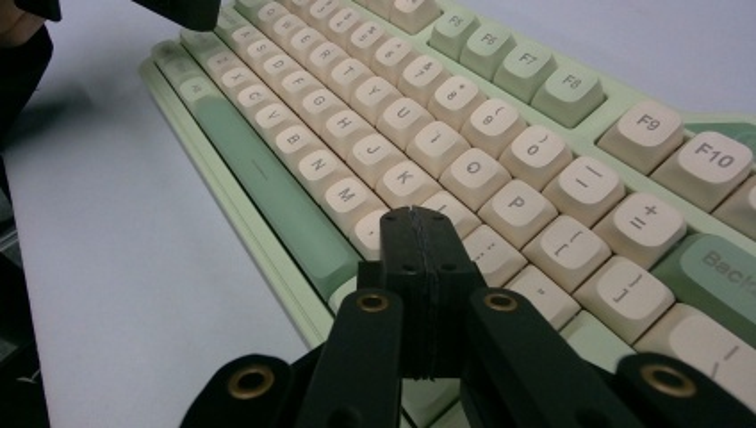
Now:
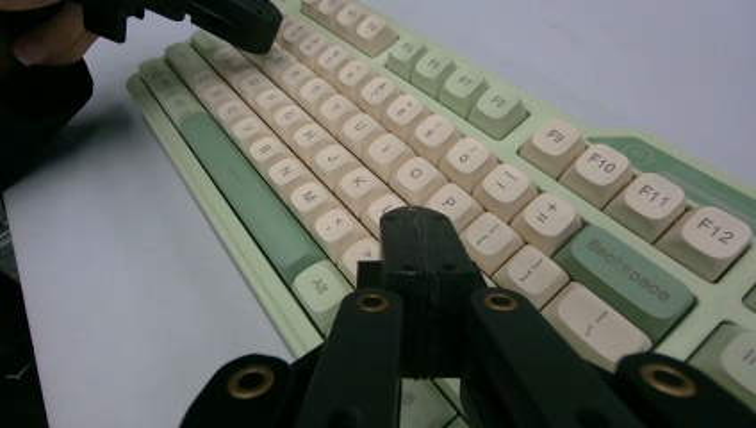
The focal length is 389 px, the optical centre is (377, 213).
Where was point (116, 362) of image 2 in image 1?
[129, 381]
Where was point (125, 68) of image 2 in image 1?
[137, 52]
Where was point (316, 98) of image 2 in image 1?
[350, 81]
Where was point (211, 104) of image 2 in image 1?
[230, 89]
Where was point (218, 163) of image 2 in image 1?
[240, 155]
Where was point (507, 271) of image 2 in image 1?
[595, 289]
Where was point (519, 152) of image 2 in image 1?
[598, 142]
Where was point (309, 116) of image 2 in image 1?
[342, 102]
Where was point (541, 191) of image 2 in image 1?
[630, 190]
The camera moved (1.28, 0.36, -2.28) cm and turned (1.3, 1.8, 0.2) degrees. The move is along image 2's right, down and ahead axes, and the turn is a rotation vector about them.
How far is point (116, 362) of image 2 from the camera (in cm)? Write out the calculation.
Match in image 1: (129, 381)
Lens distortion: small
Without the rotation = (129, 381) rotated by (-1.3, -1.8, -0.2) degrees = (109, 396)
Parallax in y = 396 - 362 = 34 px
Pixels from centre = 396 - 213 = 183 px
Depth = (focal length * move down - pixels from centre * move ahead) / parallax = (389 * 0.36 - 183 * (-2.28)) / 34 = (140.04 - (-417.24)) / 34 = 557.28 / 34 = 16.4 cm
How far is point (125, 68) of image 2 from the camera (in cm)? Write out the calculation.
Match in image 1: (137, 52)
Lens distortion: small
Without the rotation = (137, 52) rotated by (-1.3, -1.8, -0.2) degrees = (122, 60)
Parallax in y = 60 - 68 = -8 px, too small to triangulate
Depth: about 29.2 cm
